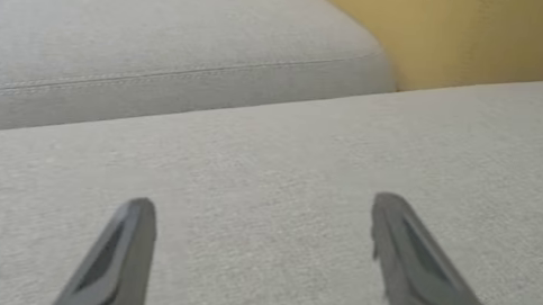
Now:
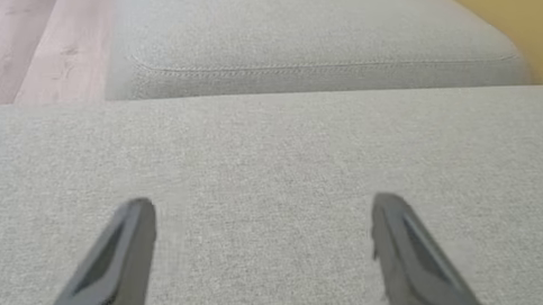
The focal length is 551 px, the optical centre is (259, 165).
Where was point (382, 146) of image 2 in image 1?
[224, 215]
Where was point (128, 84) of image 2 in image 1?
out of view
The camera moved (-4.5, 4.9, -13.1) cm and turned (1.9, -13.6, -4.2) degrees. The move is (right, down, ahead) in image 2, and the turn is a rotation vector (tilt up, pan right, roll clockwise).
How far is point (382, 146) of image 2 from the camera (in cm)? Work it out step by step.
Match in image 1: (224, 215)
Lens distortion: small
With the camera's turn undone = (224, 215) rotated by (-1.9, 13.6, 4.2) degrees = (351, 236)
Parallax in y = 236 - 146 = 90 px
Pixels from centre = 236 - 165 = 71 px
Depth = (focal length * move down - pixels from centre * move ahead) / parallax = (551 * 4.9 - 71 * (-13.1)) / 90 = (2699.9 - (-930.1)) / 90 = 3630 / 90 = 40.3 cm
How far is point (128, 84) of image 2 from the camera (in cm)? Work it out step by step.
Match in image 1: out of view, so can't triangulate
Estimated depth ~ 66.5 cm
